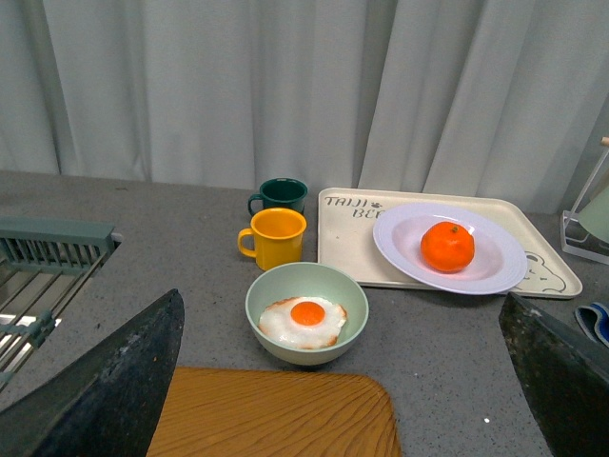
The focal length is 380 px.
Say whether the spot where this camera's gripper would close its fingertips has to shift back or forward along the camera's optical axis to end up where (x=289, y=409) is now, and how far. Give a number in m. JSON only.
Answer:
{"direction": "forward", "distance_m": 0.250}

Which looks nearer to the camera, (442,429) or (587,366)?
(587,366)

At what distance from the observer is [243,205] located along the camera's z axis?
2.291ft

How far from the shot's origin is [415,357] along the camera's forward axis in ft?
1.40

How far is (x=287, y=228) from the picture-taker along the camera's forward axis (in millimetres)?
547

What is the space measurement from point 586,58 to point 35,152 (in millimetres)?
976

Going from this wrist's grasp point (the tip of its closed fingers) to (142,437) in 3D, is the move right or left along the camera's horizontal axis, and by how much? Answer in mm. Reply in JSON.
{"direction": "left", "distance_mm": 45}

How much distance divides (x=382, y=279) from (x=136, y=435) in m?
0.48

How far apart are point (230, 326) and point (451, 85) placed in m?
0.52

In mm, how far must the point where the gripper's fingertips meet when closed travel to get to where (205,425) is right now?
294

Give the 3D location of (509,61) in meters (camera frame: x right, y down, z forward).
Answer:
(0.318, -0.266, 0.581)

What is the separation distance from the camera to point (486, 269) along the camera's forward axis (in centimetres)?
56.5

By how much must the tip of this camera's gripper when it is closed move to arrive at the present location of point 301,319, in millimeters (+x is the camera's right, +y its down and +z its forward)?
(-13, 77, 325)

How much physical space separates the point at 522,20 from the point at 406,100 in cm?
19.2

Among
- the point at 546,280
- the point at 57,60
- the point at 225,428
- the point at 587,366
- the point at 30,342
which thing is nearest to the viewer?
the point at 587,366

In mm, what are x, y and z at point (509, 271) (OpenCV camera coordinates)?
(297, 54, 545)

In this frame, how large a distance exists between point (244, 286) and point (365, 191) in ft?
1.09

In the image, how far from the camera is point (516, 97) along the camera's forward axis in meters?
0.62

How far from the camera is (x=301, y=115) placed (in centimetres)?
66.5

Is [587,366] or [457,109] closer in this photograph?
[587,366]

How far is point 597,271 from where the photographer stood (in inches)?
23.13

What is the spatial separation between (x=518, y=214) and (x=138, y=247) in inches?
26.16

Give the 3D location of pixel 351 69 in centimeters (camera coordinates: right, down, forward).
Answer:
(7.7, -26.4, 60.5)

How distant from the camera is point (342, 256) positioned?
0.57 metres

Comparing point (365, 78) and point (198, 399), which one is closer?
point (198, 399)

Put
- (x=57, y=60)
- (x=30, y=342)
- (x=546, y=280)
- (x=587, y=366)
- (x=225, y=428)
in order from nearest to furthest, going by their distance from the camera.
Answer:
(x=587, y=366), (x=225, y=428), (x=30, y=342), (x=546, y=280), (x=57, y=60)

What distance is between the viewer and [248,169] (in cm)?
72.4
